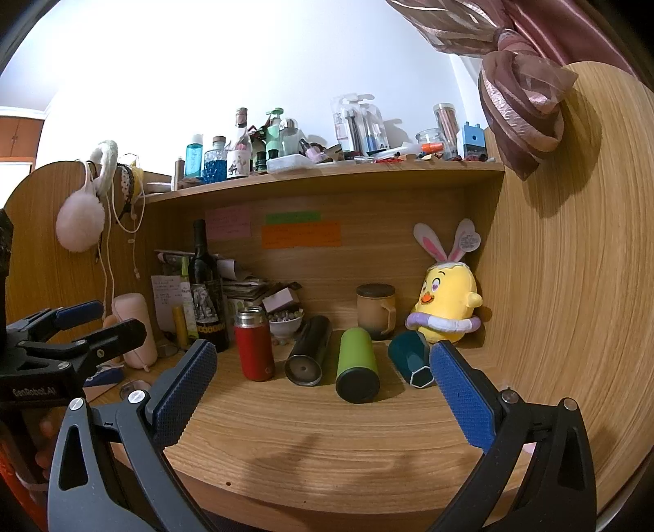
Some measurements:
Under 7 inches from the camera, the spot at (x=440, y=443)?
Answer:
nope
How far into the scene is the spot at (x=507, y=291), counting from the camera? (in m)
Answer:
0.36 meters
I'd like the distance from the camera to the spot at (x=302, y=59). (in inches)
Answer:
22 inches
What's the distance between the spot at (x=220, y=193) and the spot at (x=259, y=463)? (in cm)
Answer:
48 centimeters
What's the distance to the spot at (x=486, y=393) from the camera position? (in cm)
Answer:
7 centimeters
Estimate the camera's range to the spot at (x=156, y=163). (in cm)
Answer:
68 centimeters
